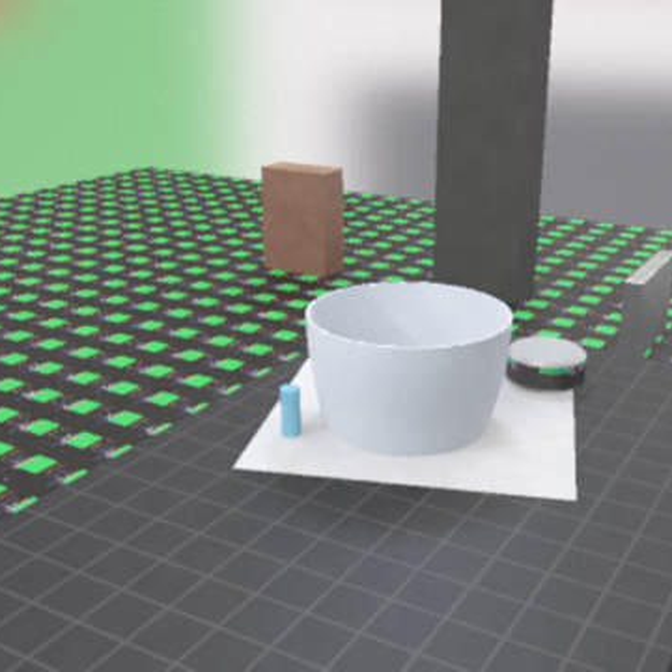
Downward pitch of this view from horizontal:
20 deg
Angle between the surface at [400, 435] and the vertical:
15 deg
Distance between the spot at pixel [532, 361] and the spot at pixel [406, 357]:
229 millimetres
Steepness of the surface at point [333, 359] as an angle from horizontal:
87 deg
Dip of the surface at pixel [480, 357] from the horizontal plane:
88 deg
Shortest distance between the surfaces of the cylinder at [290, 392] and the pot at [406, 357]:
15 millimetres
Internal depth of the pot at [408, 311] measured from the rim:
108 millimetres
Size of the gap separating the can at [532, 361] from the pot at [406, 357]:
55 millimetres
